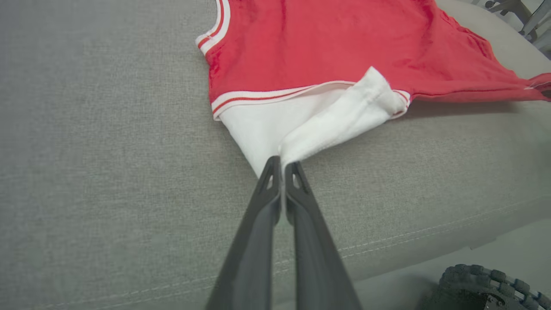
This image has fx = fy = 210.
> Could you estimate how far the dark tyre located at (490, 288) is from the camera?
331 mm.
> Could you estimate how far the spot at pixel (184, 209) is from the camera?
146 mm.
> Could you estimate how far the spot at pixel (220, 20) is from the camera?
223 mm.
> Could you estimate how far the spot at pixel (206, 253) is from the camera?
141 mm.
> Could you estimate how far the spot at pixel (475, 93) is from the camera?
240 mm.
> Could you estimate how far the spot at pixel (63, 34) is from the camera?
187 mm.
